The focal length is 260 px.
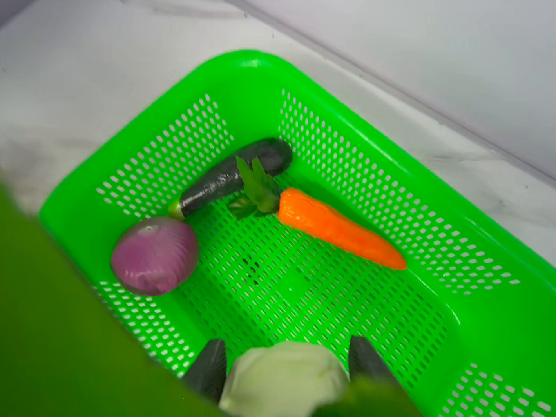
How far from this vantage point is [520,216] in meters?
0.284

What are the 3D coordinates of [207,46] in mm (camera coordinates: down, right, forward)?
(-220, -102, 378)

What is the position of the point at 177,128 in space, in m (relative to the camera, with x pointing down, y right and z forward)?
(-0.071, -0.094, 0.249)

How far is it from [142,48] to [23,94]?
17.3cm

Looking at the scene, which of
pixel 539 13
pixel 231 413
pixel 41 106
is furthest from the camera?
pixel 41 106

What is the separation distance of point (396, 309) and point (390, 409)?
230mm

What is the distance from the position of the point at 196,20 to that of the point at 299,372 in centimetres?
45.6

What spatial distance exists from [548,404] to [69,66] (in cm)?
60.4

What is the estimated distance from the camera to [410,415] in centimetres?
6.1

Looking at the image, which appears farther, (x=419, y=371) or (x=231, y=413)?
(x=419, y=371)

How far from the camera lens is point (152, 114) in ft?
0.768

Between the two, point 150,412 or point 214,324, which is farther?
point 214,324

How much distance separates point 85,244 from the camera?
0.233m

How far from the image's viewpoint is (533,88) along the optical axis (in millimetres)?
249

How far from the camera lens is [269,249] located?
0.957 feet

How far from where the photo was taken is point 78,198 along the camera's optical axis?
0.223 meters

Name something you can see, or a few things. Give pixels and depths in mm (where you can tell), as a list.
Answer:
- purple onion (155,256): 231 mm
- dark eggplant (235,182)
- carrot (337,227): 264 mm

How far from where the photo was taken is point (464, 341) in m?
0.246
